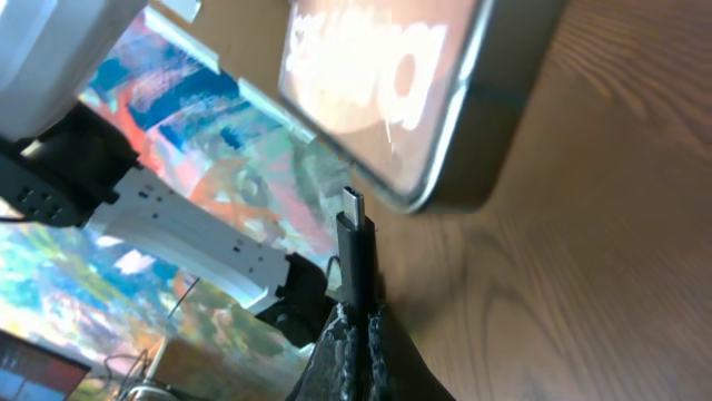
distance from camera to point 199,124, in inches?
That's 36.2 in.

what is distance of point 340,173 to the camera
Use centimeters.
101.5 cm, roughly.

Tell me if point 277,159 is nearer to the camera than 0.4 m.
no

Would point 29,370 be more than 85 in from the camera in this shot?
no

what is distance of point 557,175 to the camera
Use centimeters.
It's 40.1 cm away.

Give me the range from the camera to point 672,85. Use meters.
About 0.352 m from the camera.

